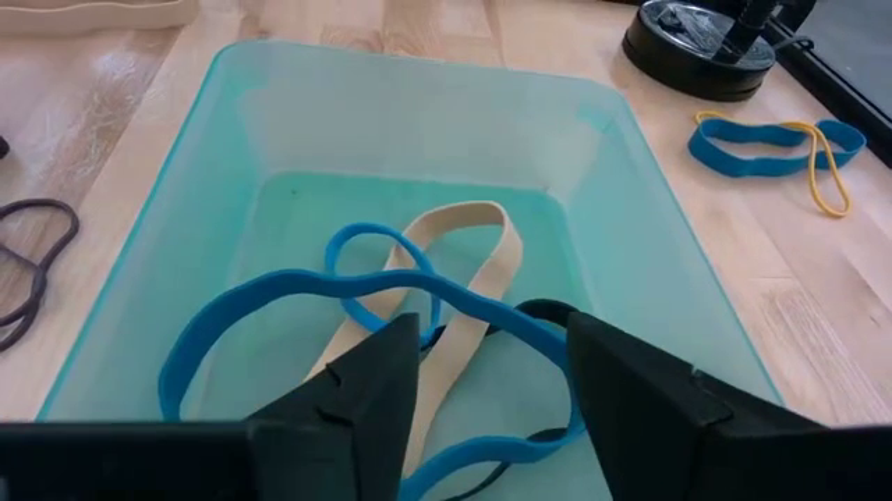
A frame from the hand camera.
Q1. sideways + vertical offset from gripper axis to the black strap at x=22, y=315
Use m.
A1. It's 0.174 metres to the left and 0.027 metres down in the gripper's frame.

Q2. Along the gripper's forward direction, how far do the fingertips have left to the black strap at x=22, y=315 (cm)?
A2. About 5.6 centimetres.

